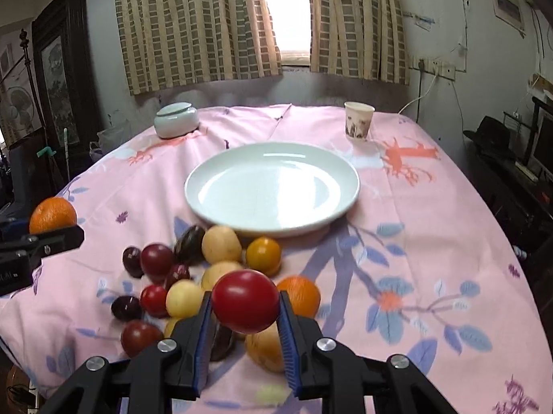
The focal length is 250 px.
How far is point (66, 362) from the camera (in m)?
0.17
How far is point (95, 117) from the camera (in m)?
1.39
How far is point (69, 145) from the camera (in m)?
1.40
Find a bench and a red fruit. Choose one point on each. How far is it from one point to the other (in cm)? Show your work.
Bench: at (452, 231), depth: about 24.7 cm
Red fruit: at (246, 301), depth: about 10.2 cm
Difference in the image plane: about 27.7 cm
Depth difference = 24.7 - 10.2 = 14.5 cm
Straight-line distance = sqrt(difference in the image plane^2 + depth difference^2) = sqrt(27.7^2 + 14.5^2) = 31.3 cm
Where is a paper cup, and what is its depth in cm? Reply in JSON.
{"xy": [358, 120], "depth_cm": 46.6}
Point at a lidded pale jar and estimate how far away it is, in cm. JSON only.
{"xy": [176, 120], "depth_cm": 62.5}
